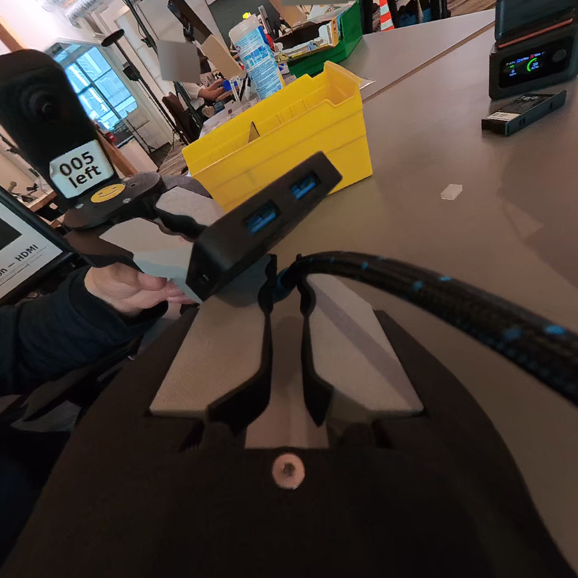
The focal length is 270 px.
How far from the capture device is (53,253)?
58.9 cm

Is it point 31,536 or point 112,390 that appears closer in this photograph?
point 31,536

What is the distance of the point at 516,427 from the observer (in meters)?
0.131

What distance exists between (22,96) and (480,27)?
0.714 m

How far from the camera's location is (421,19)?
3.127 meters

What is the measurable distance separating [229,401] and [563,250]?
0.730ft

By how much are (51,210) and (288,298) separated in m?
2.343

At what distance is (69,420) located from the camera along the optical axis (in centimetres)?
52.5

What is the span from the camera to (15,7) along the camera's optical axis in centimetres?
392.8

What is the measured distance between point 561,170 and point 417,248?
0.404ft

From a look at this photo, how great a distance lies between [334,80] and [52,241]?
2.081ft

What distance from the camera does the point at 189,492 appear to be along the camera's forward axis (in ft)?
0.156

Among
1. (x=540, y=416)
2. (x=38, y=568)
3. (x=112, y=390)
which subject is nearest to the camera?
(x=38, y=568)

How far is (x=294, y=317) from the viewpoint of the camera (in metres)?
0.240

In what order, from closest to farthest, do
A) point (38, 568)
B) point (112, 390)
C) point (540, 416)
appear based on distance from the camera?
1. point (38, 568)
2. point (112, 390)
3. point (540, 416)

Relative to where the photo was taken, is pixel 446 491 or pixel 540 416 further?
pixel 540 416

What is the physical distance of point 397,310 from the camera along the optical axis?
0.653 feet

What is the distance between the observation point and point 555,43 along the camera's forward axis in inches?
10.40

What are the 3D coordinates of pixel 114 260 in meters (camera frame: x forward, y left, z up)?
(0.159, 0.102, 0.017)

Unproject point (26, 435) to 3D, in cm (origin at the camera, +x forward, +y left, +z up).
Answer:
(34.1, 32.3, -17.9)

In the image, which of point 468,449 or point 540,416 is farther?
point 540,416

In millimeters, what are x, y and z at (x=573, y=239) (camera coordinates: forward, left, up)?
(176, -181, 32)

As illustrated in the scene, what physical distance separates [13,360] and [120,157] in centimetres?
510.7
